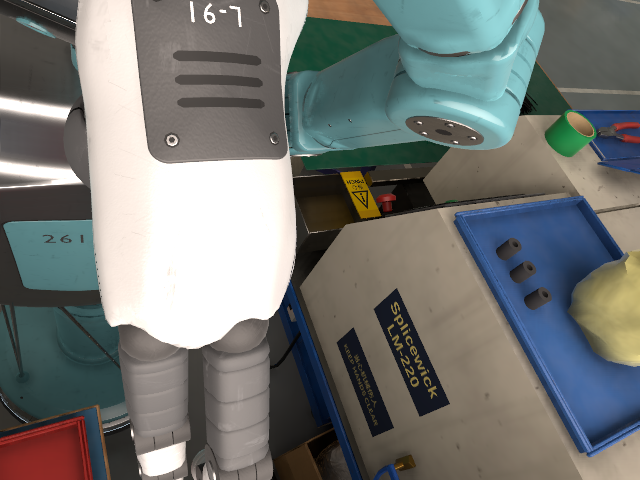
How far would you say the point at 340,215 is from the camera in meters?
1.254

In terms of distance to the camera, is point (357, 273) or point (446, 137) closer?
point (446, 137)

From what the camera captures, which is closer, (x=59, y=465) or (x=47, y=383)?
(x=59, y=465)

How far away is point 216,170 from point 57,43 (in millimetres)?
406

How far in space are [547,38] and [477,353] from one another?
403.6cm

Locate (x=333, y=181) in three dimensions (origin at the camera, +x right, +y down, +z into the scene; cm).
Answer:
(3.5, -15.1, 122.3)

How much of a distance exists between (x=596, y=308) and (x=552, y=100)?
55.69 inches

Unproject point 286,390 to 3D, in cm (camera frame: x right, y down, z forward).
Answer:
(-11.1, 50.1, 157.9)

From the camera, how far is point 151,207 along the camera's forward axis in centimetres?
10.6

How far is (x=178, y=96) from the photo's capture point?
10.5cm

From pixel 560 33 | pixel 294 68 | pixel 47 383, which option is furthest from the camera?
pixel 560 33

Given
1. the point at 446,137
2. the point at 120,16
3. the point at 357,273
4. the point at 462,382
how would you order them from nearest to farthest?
the point at 120,16, the point at 446,137, the point at 462,382, the point at 357,273

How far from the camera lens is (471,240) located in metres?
0.661

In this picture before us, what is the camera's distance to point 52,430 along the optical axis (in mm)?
598

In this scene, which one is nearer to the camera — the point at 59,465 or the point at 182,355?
the point at 182,355

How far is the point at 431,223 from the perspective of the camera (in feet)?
2.339

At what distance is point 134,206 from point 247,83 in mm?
39

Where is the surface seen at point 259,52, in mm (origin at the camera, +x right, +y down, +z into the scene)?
(-14, -45, 113)

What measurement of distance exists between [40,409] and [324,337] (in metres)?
0.667

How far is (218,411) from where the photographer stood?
127 millimetres

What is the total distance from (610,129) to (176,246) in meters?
1.093

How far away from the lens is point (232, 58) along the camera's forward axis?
109mm

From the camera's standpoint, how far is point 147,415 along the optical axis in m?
0.130
